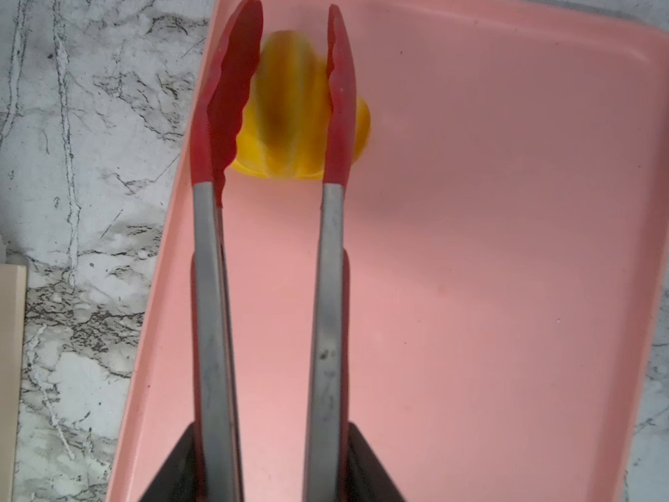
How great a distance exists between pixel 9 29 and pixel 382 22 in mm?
237

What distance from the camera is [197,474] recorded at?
73 millimetres

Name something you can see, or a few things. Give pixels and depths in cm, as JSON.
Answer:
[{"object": "yellow ridged roll", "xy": [290, 113], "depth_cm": 15.7}]

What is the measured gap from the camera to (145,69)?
0.630ft

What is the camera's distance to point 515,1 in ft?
0.70

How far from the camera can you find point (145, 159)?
191mm

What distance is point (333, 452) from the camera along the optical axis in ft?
0.26

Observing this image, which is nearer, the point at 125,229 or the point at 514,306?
the point at 125,229

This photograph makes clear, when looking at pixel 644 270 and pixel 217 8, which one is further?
pixel 644 270

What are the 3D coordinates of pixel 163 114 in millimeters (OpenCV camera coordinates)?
(-107, -80, 193)

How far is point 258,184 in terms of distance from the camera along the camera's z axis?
0.20 meters

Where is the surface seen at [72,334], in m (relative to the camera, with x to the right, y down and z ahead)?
(-0.162, 0.048, 0.181)

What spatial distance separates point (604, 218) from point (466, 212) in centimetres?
7.7

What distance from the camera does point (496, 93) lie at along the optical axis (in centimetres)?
21.6

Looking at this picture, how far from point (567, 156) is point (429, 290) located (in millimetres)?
106

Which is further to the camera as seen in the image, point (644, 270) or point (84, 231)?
point (644, 270)

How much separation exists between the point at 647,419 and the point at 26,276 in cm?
37.6

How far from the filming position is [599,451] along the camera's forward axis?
0.715 ft
